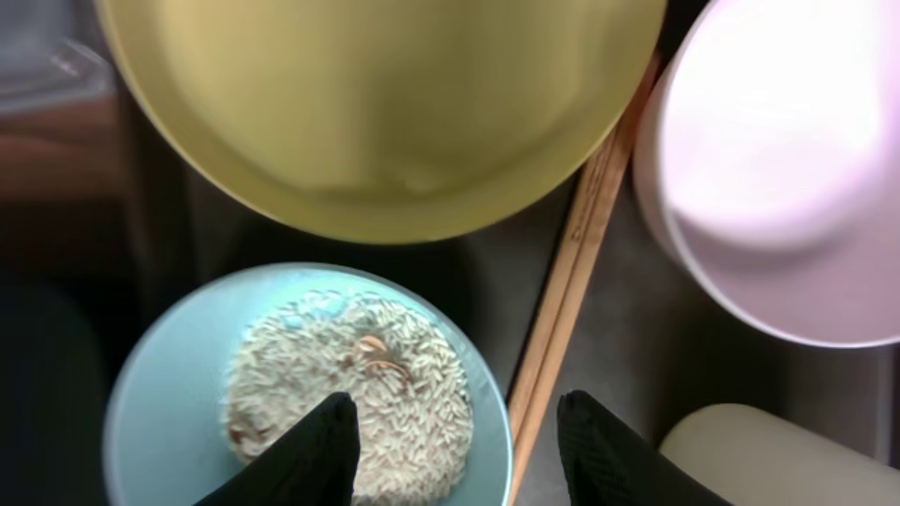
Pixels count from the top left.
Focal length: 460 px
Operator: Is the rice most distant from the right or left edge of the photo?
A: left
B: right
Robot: B
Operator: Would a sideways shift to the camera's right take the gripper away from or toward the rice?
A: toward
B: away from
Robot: B
